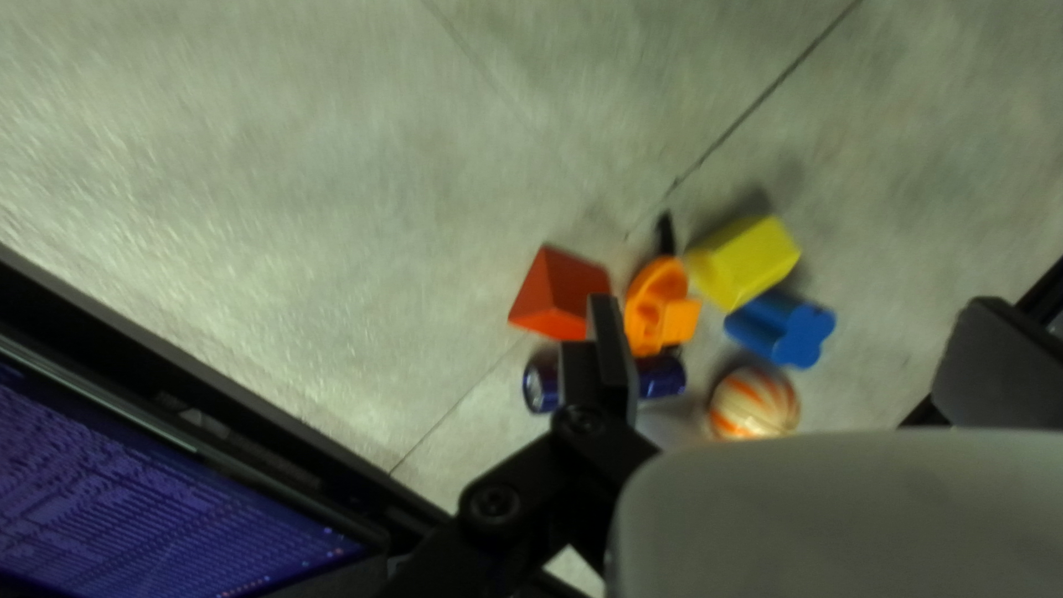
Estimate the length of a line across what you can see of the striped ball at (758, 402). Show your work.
True span: about 5.0 cm
Edge pixels: (708, 405), (799, 400)
Span in the image = sqrt((799 - 708)^2 + (405 - 400)^2) = 91 px
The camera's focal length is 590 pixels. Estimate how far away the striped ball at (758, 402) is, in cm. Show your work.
Distance = focal length * true span / span in the image = 590 * 5.0 / 91 = 32.4 cm
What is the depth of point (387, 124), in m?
0.240
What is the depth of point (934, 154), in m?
0.367
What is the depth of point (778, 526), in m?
0.069
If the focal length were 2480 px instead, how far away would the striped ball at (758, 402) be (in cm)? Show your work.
Distance = focal length * true span / span in the image = 2480 * 5.0 / 91 = 136.3 cm
